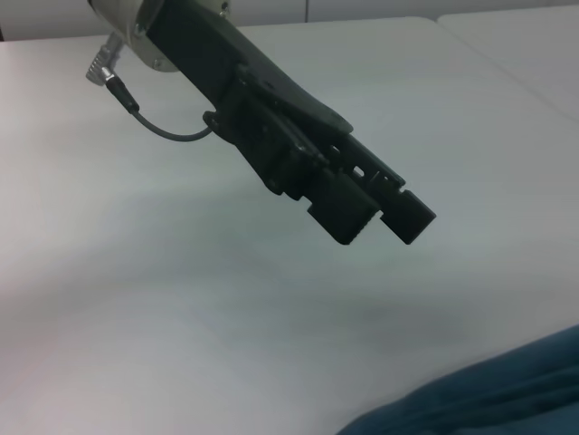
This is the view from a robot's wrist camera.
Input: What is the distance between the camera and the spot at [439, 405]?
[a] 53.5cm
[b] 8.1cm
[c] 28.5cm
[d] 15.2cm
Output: [c] 28.5cm
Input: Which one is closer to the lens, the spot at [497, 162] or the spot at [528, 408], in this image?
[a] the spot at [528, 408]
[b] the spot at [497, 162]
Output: [a] the spot at [528, 408]
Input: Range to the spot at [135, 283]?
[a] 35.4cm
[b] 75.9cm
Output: [a] 35.4cm
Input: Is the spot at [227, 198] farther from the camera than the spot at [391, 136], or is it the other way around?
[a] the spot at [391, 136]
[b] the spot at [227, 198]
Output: [a] the spot at [391, 136]
